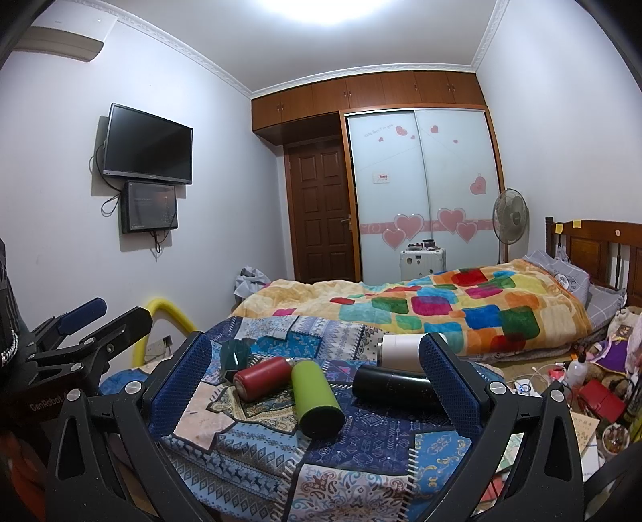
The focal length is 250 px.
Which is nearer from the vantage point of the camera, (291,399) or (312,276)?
(291,399)

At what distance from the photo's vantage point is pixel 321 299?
0.989m

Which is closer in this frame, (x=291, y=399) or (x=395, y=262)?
(x=291, y=399)

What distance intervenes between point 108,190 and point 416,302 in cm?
162.3

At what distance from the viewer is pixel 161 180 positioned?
1255mm

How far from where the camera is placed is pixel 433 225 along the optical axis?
210.4 centimetres

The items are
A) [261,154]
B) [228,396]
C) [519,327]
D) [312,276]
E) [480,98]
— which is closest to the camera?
[228,396]

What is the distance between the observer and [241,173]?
2285 millimetres

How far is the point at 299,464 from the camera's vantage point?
24.8cm

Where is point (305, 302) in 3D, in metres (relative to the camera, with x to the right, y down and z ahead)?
(-0.034, 0.153, 1.049)

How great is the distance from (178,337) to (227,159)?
1595mm

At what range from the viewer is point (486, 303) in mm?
800

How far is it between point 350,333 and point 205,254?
56.13 inches

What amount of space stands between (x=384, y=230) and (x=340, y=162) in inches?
45.27

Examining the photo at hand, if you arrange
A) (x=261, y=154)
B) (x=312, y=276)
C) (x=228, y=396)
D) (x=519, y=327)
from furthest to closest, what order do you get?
(x=312, y=276) > (x=261, y=154) > (x=519, y=327) > (x=228, y=396)

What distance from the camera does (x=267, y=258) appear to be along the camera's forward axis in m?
2.770

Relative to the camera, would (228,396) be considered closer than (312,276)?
Yes

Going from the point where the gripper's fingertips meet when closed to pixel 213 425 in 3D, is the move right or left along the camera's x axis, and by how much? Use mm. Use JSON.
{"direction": "left", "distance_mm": 165}

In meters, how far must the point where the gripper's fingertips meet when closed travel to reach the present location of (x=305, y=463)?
0.252

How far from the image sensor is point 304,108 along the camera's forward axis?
7.360ft

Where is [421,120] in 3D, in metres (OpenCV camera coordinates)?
(1.050, -1.422, 1.942)

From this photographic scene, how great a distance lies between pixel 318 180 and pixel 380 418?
2.974 meters

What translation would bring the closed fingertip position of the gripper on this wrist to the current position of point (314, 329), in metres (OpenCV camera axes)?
(0.000, 0.165, 0.652)

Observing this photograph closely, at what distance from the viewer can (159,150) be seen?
119.9 centimetres

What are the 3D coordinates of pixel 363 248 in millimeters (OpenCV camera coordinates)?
(477, -176, 2368)

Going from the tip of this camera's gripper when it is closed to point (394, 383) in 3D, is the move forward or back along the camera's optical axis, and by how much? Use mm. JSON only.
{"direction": "forward", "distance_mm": 215}

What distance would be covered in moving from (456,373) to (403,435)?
301 millimetres
